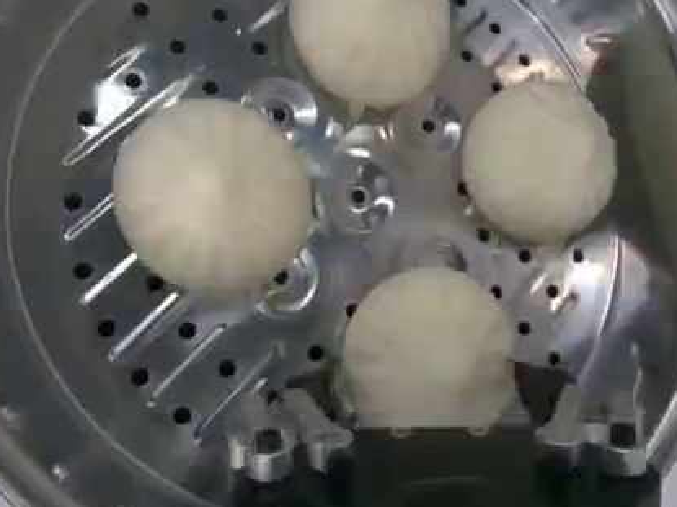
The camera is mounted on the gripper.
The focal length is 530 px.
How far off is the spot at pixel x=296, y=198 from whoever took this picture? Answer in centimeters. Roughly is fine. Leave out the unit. 21
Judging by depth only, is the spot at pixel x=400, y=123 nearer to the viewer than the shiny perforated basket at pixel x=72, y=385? no
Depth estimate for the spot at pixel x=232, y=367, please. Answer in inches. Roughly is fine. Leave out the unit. 9
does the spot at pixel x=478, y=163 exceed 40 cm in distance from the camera no
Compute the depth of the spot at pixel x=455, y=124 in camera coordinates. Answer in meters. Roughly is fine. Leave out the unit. 0.25
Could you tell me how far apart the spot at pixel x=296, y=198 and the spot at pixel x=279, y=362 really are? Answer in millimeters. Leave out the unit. 70
